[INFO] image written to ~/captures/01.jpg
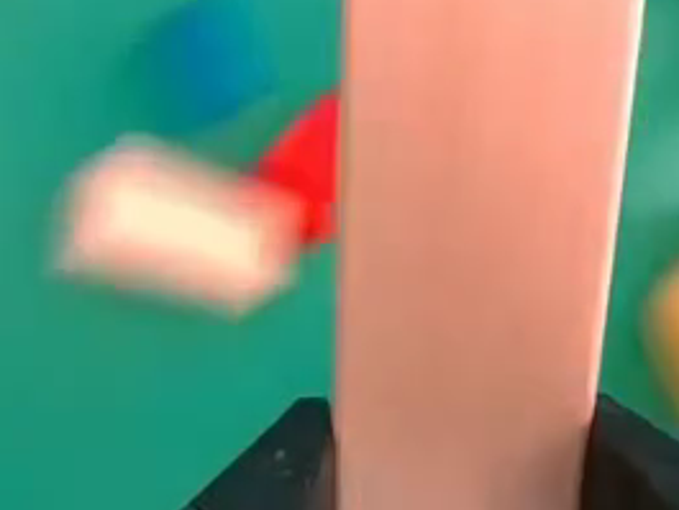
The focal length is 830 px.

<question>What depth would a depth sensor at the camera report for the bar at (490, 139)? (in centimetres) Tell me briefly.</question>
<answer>Maybe 8.7 cm.</answer>
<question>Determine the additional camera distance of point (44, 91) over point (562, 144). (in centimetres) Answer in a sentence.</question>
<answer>That's about 14.4 cm.</answer>
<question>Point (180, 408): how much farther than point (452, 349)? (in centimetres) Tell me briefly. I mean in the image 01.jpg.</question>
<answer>14.7 cm behind.</answer>
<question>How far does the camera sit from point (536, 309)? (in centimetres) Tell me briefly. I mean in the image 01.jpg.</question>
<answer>Maybe 9.0 cm.</answer>
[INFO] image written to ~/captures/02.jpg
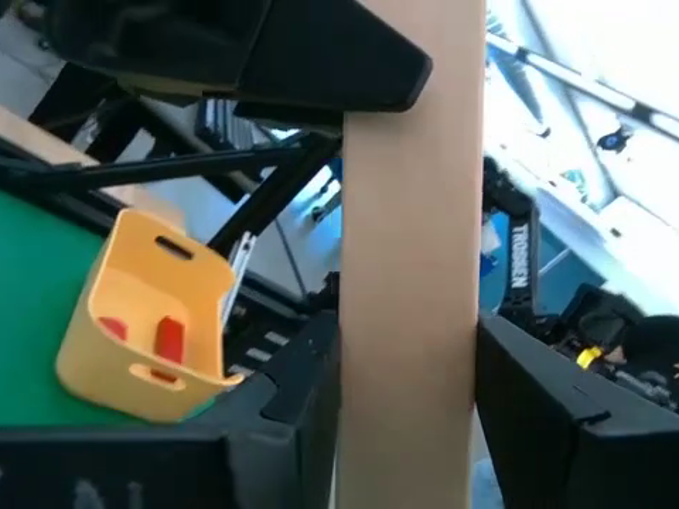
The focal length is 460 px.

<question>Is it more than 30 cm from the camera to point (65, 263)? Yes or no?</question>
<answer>Yes.</answer>
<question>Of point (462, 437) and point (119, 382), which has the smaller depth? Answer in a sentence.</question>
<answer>It looks like point (462, 437) is nearer.</answer>
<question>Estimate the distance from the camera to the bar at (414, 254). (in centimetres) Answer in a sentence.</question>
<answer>It's roughly 9.4 cm from the lens.</answer>
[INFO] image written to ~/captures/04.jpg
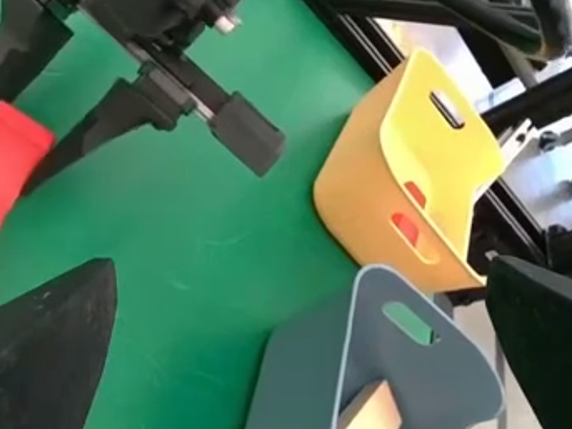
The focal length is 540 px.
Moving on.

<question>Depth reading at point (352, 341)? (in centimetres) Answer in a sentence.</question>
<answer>It's 34.1 cm away.</answer>
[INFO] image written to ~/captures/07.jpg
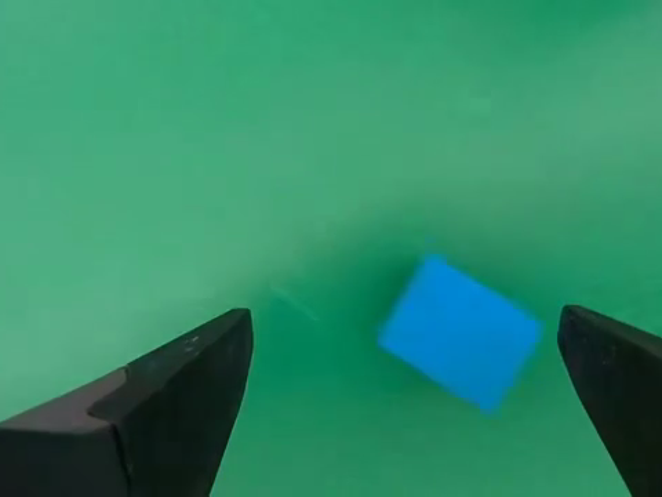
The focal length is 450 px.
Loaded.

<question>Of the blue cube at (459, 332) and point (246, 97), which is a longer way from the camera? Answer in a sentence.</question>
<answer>That's point (246, 97).</answer>
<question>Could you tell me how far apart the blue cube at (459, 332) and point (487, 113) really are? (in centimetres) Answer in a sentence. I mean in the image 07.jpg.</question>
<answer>I get 7.9 cm.</answer>
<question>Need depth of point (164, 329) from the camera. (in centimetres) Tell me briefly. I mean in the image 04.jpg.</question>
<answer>Approximately 27.1 cm.</answer>
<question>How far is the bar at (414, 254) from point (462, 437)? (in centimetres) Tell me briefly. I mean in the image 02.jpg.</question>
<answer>Straight line: 4.1 cm.</answer>
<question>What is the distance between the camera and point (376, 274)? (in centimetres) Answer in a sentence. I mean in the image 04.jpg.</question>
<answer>Point (376, 274) sits about 29.4 cm away.</answer>
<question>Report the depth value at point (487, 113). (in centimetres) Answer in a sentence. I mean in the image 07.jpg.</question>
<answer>It's roughly 14.4 cm from the lens.</answer>
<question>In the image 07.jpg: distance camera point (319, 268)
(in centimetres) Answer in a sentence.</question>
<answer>Point (319, 268) sits about 14.6 cm away.</answer>
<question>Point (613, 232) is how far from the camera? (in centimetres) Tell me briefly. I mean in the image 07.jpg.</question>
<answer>Looks like 14.2 cm.</answer>
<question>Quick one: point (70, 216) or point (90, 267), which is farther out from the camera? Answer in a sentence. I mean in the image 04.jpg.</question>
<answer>I think point (70, 216).</answer>
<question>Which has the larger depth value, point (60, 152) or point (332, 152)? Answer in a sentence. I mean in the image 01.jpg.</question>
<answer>Point (332, 152) is the farther one.</answer>
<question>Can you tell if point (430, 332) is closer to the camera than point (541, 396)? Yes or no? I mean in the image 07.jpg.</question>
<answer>Yes.</answer>
